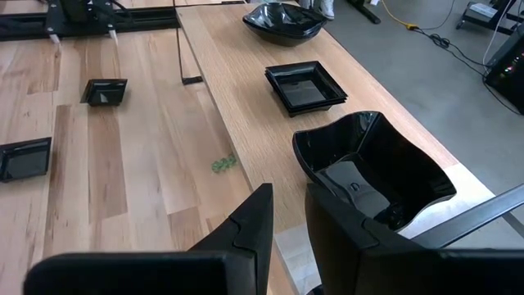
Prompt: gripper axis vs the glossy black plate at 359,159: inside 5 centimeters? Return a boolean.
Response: false

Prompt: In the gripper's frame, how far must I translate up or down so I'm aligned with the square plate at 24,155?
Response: down: 7.5 centimeters

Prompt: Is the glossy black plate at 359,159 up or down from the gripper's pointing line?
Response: down

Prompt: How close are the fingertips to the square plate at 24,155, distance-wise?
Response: 40.6 centimeters

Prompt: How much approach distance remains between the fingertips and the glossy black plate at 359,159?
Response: 10.9 centimeters

